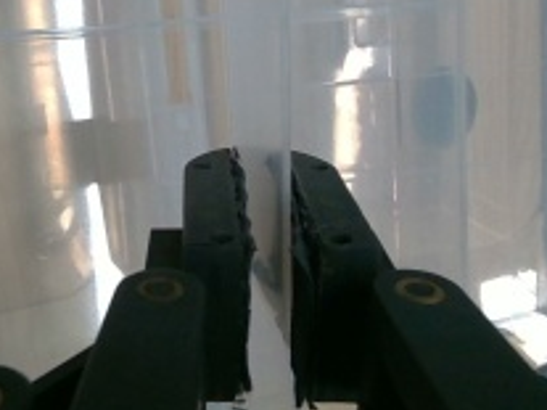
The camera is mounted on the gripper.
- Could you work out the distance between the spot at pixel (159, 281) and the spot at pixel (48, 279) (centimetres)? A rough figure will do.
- 21 cm.
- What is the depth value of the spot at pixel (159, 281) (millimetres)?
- 75 mm.
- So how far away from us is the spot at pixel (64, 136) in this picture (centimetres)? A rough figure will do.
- 25 cm.
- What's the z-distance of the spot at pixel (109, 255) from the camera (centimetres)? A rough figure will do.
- 27 cm.
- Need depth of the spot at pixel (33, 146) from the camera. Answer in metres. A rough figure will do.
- 0.25 m.
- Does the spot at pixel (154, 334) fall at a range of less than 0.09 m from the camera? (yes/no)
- Yes.
